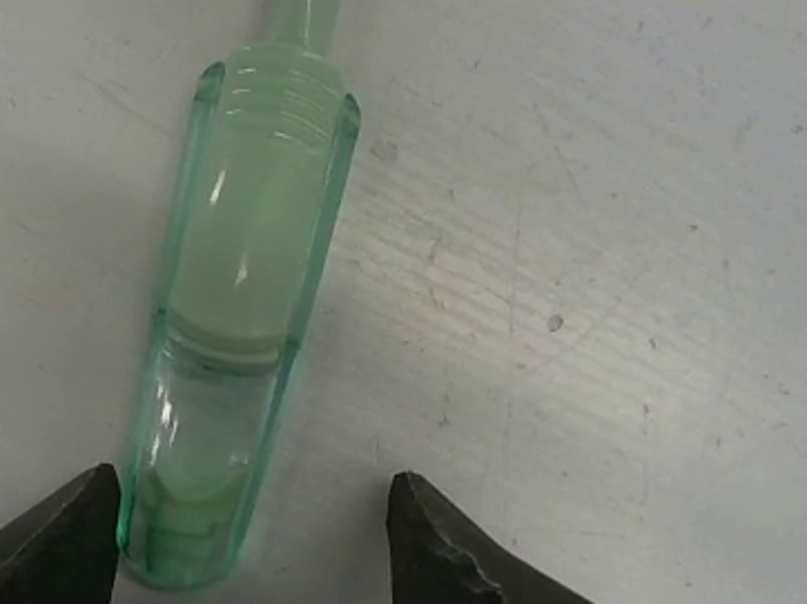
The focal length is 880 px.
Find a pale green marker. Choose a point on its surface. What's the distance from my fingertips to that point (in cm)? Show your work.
Where the fingertips would meet: at (253, 496), depth ≈ 14.9 cm
Pale green marker: at (273, 139), depth ≈ 13.3 cm
Ahead = object depth - fingertip depth = 13.3 - 14.9 = -1.6 cm
Right of the fingertips ≈ 0.4 cm
Down from the fingertips ≈ -5.6 cm
Straight-line distance = √(ahead² + right² + down²) = √((-1.6)² + 0.4² + (-5.6)²) = 5.8 cm
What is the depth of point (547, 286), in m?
0.147
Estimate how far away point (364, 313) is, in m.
0.148
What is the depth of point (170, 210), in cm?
14.5
